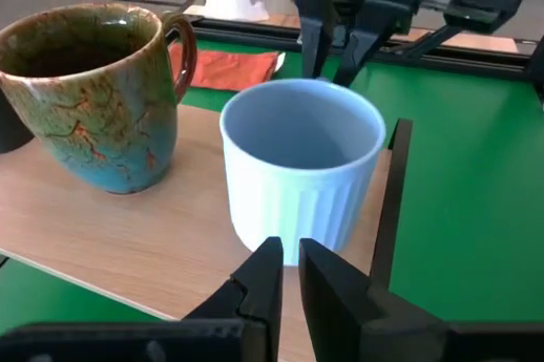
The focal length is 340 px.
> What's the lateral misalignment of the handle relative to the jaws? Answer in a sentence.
That's 0.076m left.
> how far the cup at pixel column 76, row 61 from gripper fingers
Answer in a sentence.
It measures 0.231m.
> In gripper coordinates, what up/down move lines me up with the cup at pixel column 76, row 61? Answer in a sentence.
Move the gripper 0.062m up.
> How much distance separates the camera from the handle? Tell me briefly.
Roughly 0.258m from the viewpoint.
